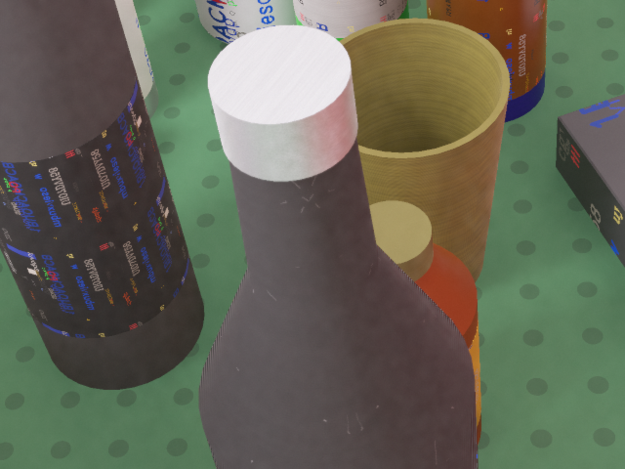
Tell which is farther away: the cup @ (432, 108) or the point at (160, 135).
A: the cup @ (432, 108)
B: the point at (160, 135)
B
Estimate how far from the lens the point at (408, 87) is.
A: 27 cm
B: 13 cm
C: 59 cm
D: 127 cm
C
How far does the camera sit from the point at (526, 121)?
A: 68 cm
B: 147 cm
A
When you look at this picture and think about how far things are from the camera, which would you say is nearer, the point at (614, 248) or the point at (422, 4)?
A: the point at (614, 248)
B: the point at (422, 4)
A
